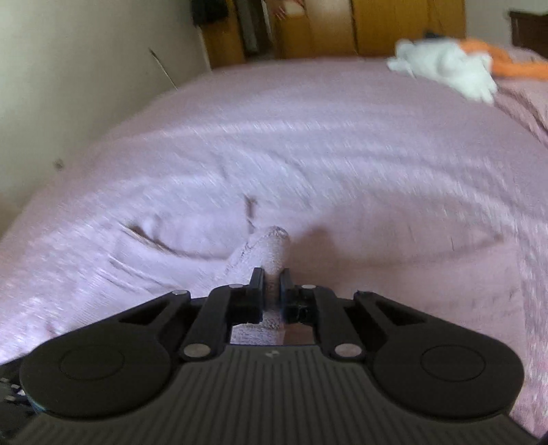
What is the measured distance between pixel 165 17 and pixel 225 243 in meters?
2.650

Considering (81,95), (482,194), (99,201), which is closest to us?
(482,194)

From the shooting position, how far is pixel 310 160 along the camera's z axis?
37.2 centimetres

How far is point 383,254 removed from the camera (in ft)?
0.753

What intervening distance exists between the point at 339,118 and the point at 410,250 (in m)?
0.345

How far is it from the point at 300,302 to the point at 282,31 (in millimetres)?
2672

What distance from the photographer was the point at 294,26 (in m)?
1.959

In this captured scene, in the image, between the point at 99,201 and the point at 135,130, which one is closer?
the point at 99,201

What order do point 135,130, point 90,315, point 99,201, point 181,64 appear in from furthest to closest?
point 181,64 > point 135,130 > point 99,201 > point 90,315

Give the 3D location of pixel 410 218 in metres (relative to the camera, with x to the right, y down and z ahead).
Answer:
(0.154, 0.005, 0.256)

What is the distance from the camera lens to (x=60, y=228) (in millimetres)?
351

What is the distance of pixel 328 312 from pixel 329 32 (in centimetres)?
255.5

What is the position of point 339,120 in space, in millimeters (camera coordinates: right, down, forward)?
(133, -186, 473)

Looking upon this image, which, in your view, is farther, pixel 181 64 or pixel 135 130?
pixel 181 64

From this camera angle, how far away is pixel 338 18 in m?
1.776

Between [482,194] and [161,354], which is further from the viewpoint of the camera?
[482,194]

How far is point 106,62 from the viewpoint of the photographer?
135.8cm

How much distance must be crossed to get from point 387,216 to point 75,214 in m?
0.512

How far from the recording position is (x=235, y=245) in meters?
0.268

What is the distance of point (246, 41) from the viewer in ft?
7.378

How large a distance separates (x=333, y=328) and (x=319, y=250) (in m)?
0.184

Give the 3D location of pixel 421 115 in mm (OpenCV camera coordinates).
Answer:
(329, -219, 467)

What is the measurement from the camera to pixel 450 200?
0.264m
